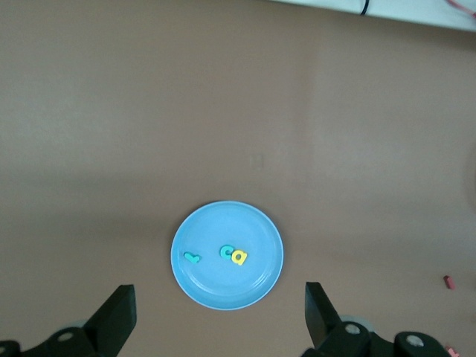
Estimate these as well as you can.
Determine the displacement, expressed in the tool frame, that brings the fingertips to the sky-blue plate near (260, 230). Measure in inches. It's 1.8 inches right, 2.3 inches down and 14.0 inches forward.
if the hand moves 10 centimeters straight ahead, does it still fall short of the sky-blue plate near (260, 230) yes
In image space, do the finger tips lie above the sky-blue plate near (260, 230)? No.
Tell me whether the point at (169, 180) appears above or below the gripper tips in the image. In the image, the point at (169, 180) is above the gripper tips.
